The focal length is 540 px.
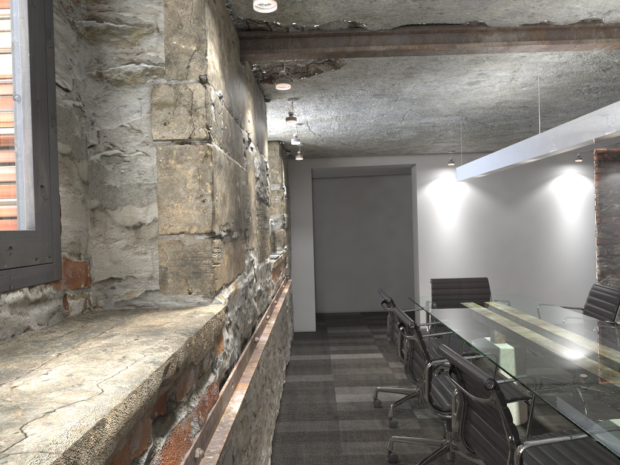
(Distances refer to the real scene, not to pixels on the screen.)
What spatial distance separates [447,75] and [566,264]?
4.42 m

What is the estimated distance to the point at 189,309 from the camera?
61.5 inches

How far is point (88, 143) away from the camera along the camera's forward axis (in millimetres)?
1567

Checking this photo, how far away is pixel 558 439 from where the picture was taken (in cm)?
156

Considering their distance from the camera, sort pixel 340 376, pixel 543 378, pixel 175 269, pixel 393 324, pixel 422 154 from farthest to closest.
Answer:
pixel 422 154
pixel 340 376
pixel 393 324
pixel 543 378
pixel 175 269

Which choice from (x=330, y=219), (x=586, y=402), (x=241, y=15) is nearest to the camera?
(x=586, y=402)

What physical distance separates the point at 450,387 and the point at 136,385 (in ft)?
7.60

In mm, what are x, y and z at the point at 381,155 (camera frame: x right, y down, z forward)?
(874, -949, 6598)

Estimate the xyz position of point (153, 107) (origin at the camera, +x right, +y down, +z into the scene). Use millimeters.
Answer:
(-454, -363, 1558)

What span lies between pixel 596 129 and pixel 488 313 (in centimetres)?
157

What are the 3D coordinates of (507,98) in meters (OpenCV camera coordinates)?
(1.37, -0.93, 3.74)

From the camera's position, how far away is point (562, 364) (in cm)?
219

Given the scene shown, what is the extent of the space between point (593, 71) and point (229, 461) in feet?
9.46

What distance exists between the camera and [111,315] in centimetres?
148

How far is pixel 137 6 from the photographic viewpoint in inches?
62.1

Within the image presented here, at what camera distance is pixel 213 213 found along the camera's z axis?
1.59 meters

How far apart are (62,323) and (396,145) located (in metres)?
4.81

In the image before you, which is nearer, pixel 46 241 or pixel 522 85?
pixel 46 241

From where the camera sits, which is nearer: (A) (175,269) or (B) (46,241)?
(B) (46,241)

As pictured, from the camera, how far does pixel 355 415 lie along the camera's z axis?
3677 millimetres

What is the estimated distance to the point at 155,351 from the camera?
1.03 m

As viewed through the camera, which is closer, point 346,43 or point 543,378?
point 543,378

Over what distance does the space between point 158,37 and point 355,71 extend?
1589 mm
